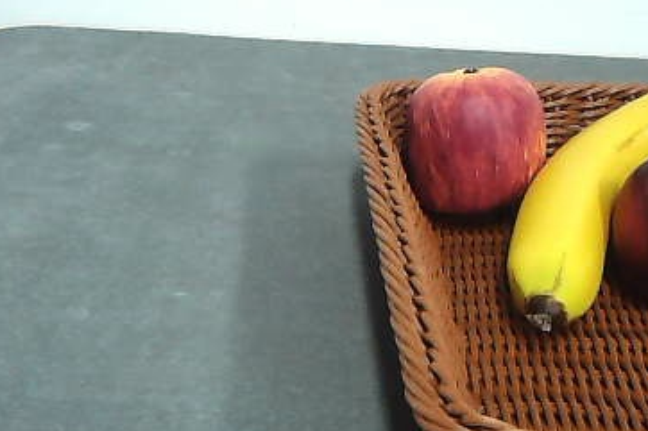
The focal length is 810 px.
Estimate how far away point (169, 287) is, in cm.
36.9
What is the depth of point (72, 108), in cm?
54.6
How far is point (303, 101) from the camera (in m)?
0.582
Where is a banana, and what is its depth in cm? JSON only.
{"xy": [557, 254], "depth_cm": 31.8}
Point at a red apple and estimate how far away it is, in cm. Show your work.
Position in the image: (477, 126)
Endpoints: (475, 68), (475, 213)
Size in the image = 213 − 68 = 145 px
Actual size ≈ 6.7 cm
Depth = focal length × actual size / size in the image = 810 × 6.7 / 145 = 37.4 cm
